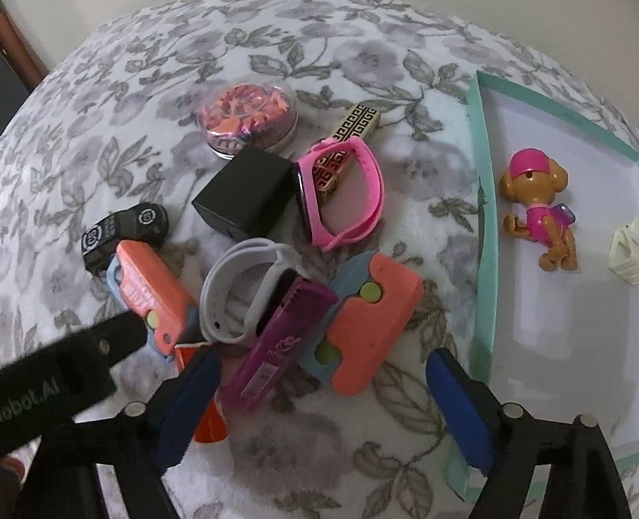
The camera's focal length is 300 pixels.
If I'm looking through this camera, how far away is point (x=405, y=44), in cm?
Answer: 23.5 centimeters
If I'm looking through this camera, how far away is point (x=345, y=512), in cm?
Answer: 11.8 centimeters
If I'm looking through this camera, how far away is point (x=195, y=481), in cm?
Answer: 12.6 centimeters
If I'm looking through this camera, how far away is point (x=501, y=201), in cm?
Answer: 16.9 centimeters
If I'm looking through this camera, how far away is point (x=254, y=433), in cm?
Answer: 13.7 centimeters
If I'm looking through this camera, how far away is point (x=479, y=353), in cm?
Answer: 13.0 centimeters
